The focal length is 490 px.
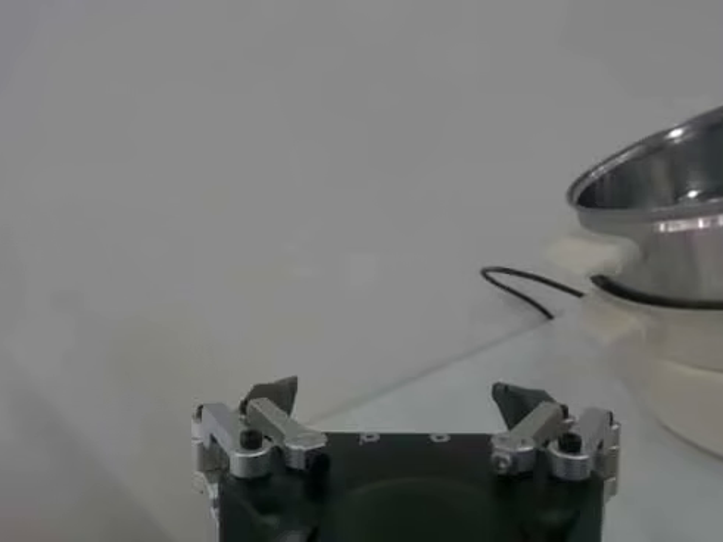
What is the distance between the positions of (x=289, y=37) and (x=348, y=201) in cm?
20.0

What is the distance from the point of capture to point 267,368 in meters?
0.645

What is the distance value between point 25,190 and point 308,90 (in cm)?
33.9

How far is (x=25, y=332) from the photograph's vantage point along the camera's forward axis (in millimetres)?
577

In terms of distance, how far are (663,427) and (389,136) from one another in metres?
0.427

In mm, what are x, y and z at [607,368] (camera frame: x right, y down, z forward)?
(278, 110, 540)

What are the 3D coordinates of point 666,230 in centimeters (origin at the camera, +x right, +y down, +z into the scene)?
(20.1, -2.7, 31.5)

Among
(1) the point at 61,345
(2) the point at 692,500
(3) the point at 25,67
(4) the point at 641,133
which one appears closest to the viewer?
(2) the point at 692,500

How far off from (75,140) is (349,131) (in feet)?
1.021

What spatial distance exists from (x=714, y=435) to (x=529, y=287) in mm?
360

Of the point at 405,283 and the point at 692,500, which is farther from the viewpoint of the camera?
the point at 405,283

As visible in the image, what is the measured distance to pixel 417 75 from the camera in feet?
1.958

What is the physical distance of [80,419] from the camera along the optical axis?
1.998 ft

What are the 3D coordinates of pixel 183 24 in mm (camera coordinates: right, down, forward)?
(-198, -274, 545)

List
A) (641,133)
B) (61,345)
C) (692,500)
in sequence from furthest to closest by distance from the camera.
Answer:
(641,133) > (61,345) > (692,500)

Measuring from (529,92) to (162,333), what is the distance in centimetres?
55.5

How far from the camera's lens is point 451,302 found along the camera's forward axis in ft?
2.195

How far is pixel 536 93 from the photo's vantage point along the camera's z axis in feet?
2.034

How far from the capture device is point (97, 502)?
2.087 feet

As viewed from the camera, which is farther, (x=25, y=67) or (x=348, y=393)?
(x=348, y=393)

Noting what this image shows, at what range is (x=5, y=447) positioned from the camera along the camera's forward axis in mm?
598

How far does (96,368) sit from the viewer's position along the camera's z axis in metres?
0.601

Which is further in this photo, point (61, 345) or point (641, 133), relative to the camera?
point (641, 133)
